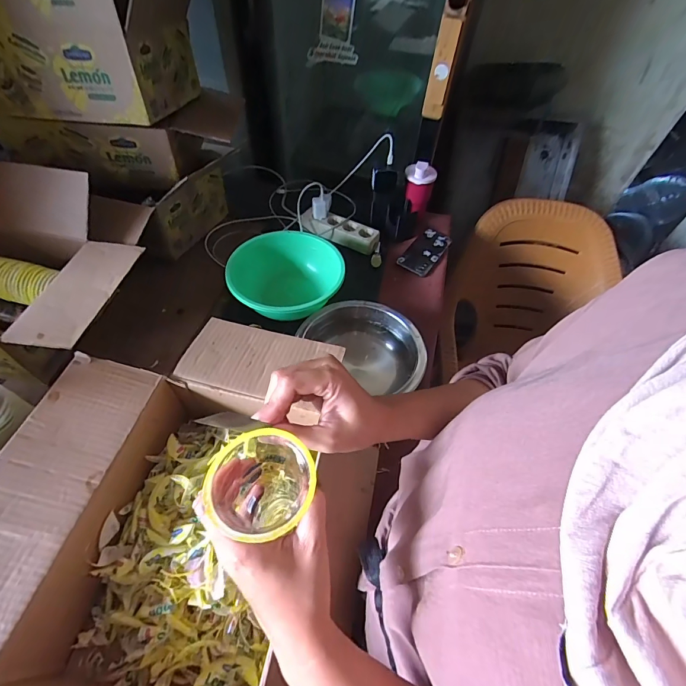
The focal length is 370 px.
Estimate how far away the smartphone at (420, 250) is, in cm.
90.2
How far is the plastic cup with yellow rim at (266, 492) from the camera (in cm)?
28.3
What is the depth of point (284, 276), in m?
0.720
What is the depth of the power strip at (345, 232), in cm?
91.2
